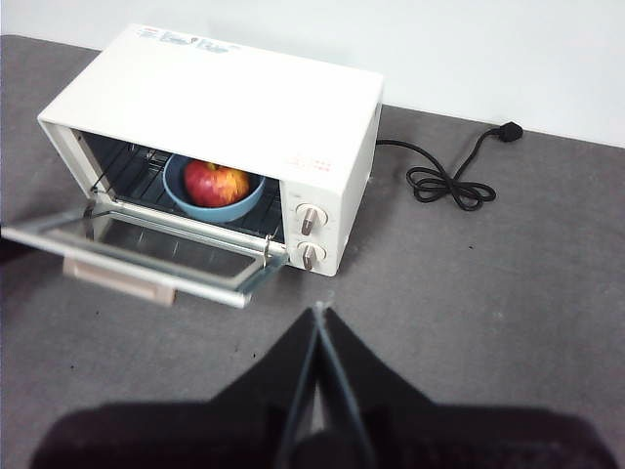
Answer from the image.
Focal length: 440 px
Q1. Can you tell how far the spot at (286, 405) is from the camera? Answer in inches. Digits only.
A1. 3.0

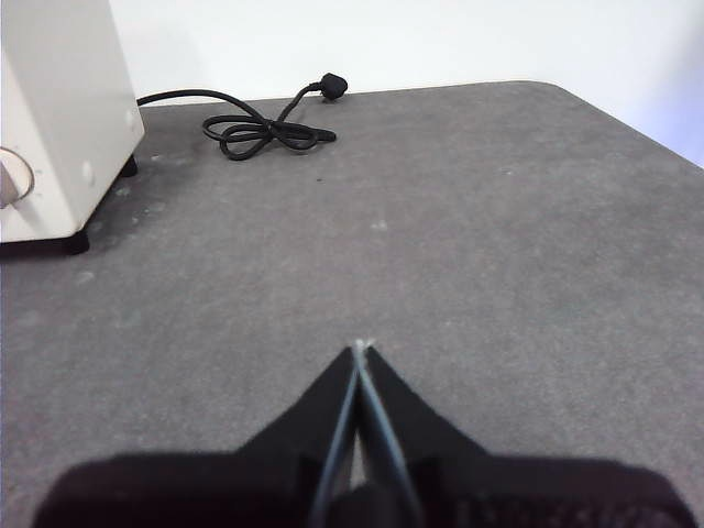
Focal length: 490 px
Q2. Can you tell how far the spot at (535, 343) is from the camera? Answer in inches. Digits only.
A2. 11.7

